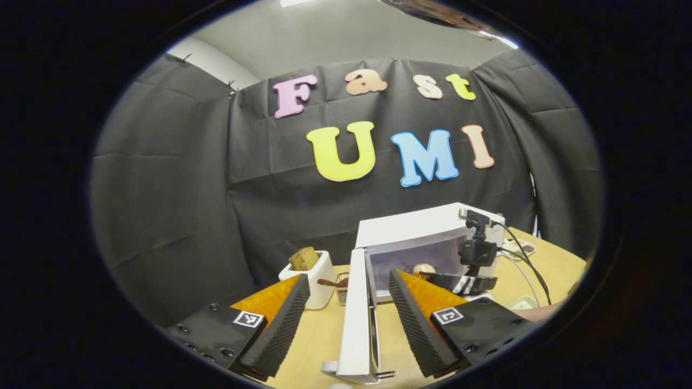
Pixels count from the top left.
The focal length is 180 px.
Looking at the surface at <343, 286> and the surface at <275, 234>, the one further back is the surface at <275, 234>.
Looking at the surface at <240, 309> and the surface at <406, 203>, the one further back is the surface at <406, 203>.
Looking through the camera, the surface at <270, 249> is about 793 millimetres away.
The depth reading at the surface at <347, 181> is 820 millimetres.
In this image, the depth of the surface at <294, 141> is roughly 828 millimetres.
